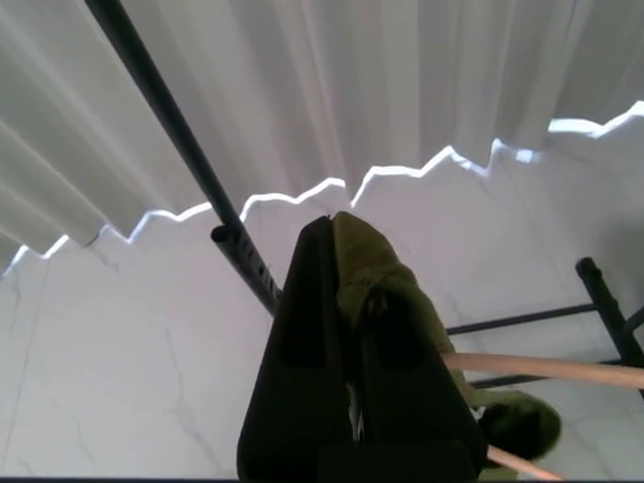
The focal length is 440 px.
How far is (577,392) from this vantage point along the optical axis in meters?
1.04

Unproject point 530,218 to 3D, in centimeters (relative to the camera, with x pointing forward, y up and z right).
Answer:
(129.0, 6.9, 61.1)

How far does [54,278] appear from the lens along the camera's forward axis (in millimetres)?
1484

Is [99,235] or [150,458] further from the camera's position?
[99,235]

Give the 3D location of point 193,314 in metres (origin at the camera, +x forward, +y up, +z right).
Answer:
(1.319, -0.228, -0.396)

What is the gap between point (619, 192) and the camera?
1284 millimetres

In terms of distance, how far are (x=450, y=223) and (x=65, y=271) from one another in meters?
1.33

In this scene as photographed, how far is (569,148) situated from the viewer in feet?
4.55

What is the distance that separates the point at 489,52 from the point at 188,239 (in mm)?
1059

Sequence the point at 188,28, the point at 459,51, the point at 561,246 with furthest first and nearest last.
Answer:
1. the point at 561,246
2. the point at 459,51
3. the point at 188,28

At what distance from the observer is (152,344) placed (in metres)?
1.29

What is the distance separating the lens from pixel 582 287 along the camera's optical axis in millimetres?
1160

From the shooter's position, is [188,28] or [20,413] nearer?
[188,28]

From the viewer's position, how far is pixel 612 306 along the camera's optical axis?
1098 mm

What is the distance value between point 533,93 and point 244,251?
1.03m

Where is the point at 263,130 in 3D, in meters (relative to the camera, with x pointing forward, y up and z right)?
(1.222, 0.316, -0.165)

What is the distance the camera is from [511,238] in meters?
1.27

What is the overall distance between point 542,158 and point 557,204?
175mm

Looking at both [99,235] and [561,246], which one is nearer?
[561,246]

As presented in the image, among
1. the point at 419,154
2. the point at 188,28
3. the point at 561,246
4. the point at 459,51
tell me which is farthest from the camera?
the point at 419,154

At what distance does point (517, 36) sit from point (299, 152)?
0.63 m

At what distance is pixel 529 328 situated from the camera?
1131 mm

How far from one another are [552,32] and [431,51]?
0.29m
